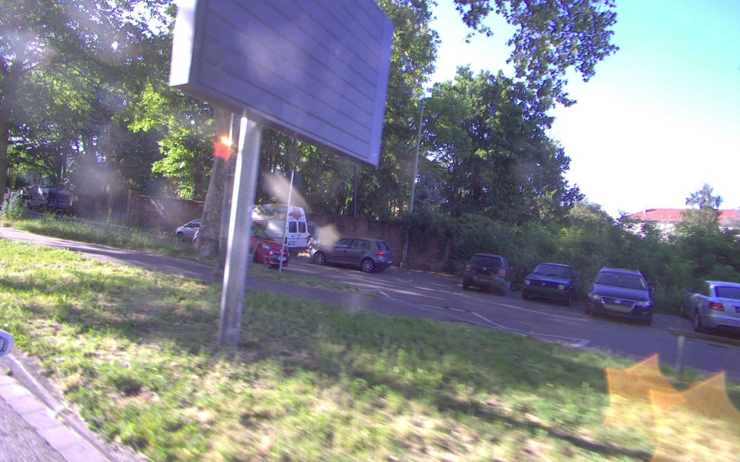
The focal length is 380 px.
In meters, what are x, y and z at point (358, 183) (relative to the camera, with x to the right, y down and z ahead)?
(-1.21, -5.05, 34.66)

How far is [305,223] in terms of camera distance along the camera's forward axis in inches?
814

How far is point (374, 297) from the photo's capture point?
9.57 m

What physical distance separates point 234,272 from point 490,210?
37.1 metres

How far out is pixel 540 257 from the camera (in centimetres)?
1904

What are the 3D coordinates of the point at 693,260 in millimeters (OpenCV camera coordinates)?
(15627, 891, 18457)

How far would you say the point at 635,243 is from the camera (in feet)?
60.7

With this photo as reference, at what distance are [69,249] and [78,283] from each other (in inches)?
186

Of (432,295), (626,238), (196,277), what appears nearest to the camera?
(196,277)

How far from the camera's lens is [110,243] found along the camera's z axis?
1174 cm

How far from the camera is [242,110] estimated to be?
356cm

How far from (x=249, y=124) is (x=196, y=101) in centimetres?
70

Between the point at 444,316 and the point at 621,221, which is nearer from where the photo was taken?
the point at 444,316

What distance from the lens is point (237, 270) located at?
4.17 meters

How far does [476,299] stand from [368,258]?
5812 millimetres

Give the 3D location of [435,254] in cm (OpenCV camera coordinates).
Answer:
(342, 70, 2050)

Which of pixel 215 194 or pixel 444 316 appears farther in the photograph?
pixel 215 194

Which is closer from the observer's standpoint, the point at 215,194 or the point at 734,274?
the point at 215,194

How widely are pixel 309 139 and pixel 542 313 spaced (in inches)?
399

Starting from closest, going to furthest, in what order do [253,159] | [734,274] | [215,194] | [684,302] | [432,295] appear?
1. [253,159]
2. [215,194]
3. [432,295]
4. [684,302]
5. [734,274]

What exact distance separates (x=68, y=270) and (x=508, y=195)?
128 ft

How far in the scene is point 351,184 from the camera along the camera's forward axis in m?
34.2

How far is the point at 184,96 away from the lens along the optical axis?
11.1 ft
